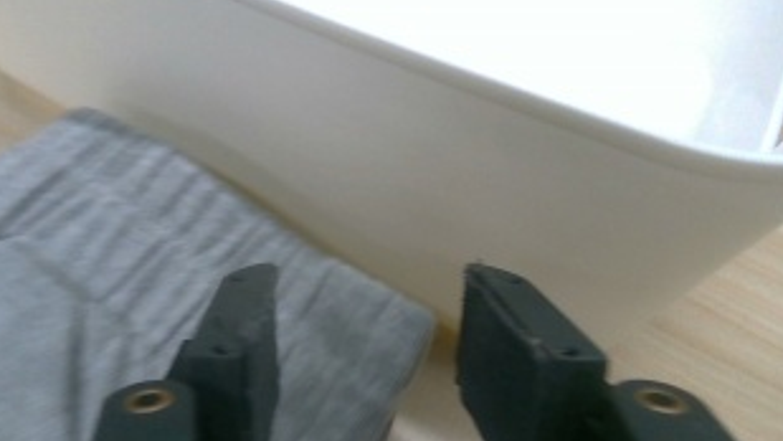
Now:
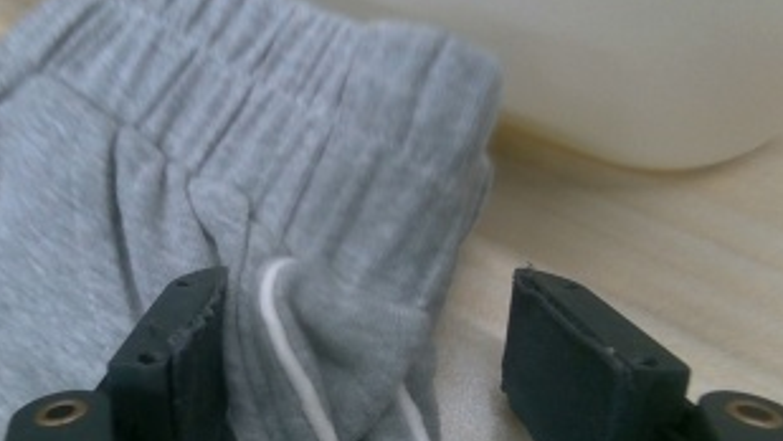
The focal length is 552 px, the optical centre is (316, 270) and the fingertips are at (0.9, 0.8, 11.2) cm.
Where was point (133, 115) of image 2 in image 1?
[97, 292]
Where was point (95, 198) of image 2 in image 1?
[54, 374]
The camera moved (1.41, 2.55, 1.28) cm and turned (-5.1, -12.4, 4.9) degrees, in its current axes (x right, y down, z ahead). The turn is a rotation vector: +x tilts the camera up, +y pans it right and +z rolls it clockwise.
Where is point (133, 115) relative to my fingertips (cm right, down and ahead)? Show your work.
Match in image 1: (97, 292)
Lens distortion: small
Without the rotation = (97, 292) rotated by (5.1, 12.4, -4.9) degrees = (227, 255)
Parallax in y = 255 − 115 = 140 px
Pixels from centre = 255 − 270 = -15 px
Depth = (focal length × move down − pixels from centre × move ahead) ÷ parallax = (552 × 2.55 − (-15) × 1.28) ÷ 140 = (1407.6 − (-19.2)) ÷ 140 = 1426.8 ÷ 140 = 10.2 cm
Right of the camera = (x − centre x) × depth ÷ focal length = (133 − 316) × 10.2 ÷ 552 = -3.4 cm
Down from the camera = (y − centre y) × depth ÷ focal length = (115 − 270) × 10.2 ÷ 552 = -2.9 cm
Offset = (right, down, depth) − fingertips = (-3.4, -2.9, 10.2) − (0.9, 0.8, 11.2) = (-4.3, -3.7, -1.0) cm
Would closing now pinch that exact spot? no
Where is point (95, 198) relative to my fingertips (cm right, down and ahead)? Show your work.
Match in image 1: (54, 374)
Lens distortion: small
Without the rotation = (54, 374) rotated by (5.1, 12.4, -4.9) degrees = (198, 333)
Parallax in y = 333 − 198 = 135 px
Pixels from centre = 333 − 270 = 63 px
Depth = (focal length × move down − pixels from centre × move ahead) ÷ parallax = (552 × 2.55 − 63 × 1.28) ÷ 135 = (1407.6 − 80.64) ÷ 135 = 1326.96 ÷ 135 = 9.8 cm
Right of the camera = (x − centre x) × depth ÷ focal length = (95 − 316) × 9.8 ÷ 552 = -3.9 cm
Down from the camera = (y − centre y) × depth ÷ focal length = (198 − 270) × 9.8 ÷ 552 = -1.3 cm
Offset = (right, down, depth) − fingertips = (-3.9, -1.3, 9.8) − (0.9, 0.8, 11.2) = (-4.8, -2.1, -1.4) cm
Would closing now pinch that exact spot? no
